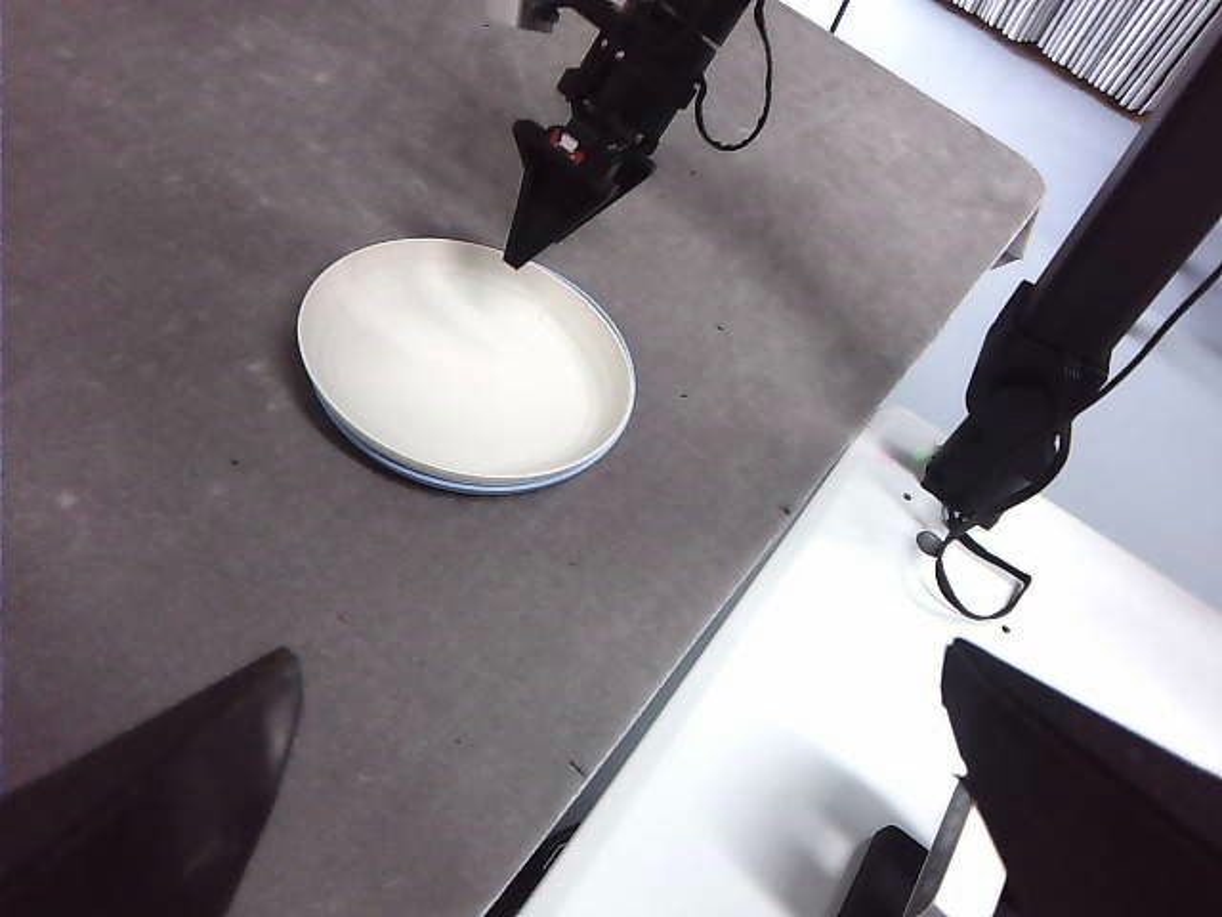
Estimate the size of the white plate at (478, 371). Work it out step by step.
Real size ≈ 20.2 cm
Edge pixels: (301, 314), (629, 416)
Size in pixels = √((629 − 301)² + (416 − 314)²) = 343 px
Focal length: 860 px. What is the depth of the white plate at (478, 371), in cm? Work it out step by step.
Distance = focal length × real size / size in pixels = 860 × 20.2 / 343 = 50.6 cm
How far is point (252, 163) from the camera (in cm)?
62.1
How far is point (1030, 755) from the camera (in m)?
0.098
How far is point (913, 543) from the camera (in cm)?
56.9
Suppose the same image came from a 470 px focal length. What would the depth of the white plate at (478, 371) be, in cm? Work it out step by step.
Distance = focal length × real size / size in pixels = 470 × 20.2 / 343 = 27.7 cm
